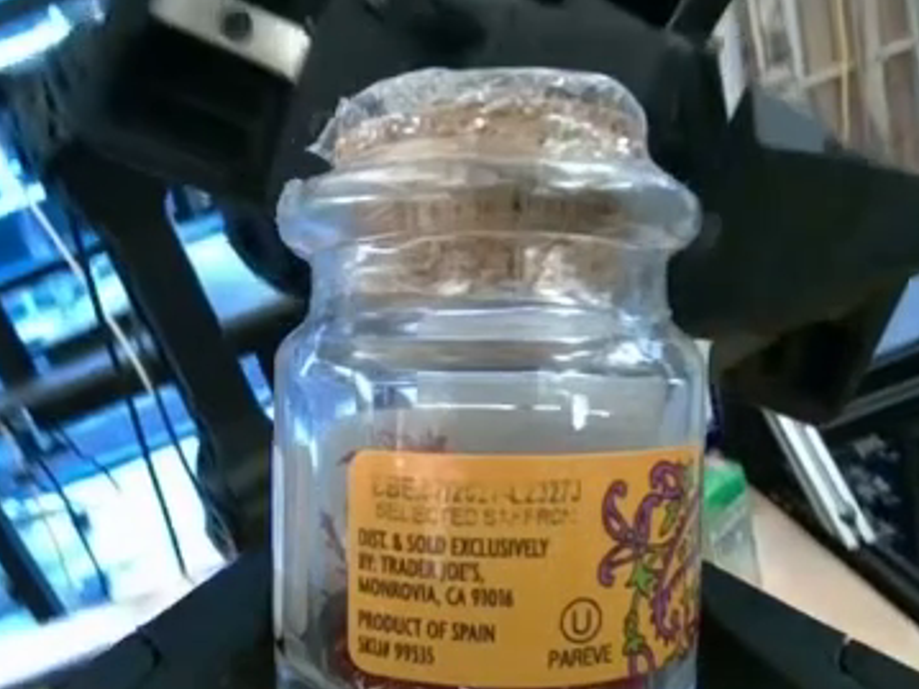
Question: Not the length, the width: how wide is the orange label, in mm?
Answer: roughly 18 mm

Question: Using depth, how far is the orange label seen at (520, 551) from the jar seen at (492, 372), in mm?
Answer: roughly 14 mm

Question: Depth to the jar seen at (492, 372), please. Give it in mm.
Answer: roughly 66 mm

